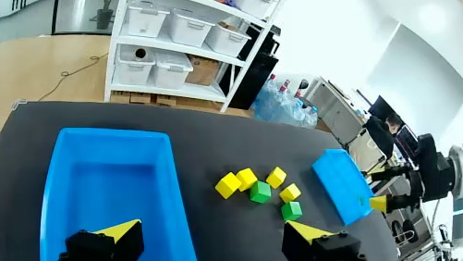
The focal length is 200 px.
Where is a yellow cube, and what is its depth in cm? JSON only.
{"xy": [228, 184], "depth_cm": 33.1}
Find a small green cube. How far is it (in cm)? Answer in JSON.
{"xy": [260, 190], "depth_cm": 35.4}
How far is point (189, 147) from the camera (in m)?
0.39
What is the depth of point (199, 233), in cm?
28.0
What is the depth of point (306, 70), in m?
2.25
